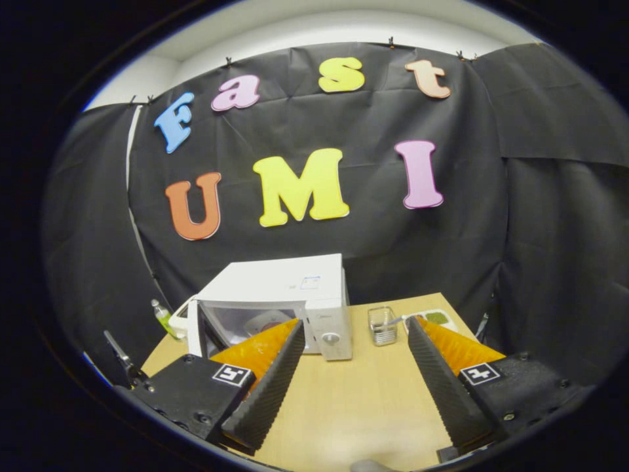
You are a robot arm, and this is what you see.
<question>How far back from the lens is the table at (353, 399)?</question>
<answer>33.9 cm</answer>
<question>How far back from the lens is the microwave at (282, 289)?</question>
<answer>51.6 cm</answer>
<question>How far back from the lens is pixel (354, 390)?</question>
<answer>36.9 cm</answer>
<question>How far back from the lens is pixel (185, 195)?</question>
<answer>75.3 cm</answer>
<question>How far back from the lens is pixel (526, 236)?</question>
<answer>51.8 cm</answer>
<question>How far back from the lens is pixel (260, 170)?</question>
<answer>78.6 cm</answer>
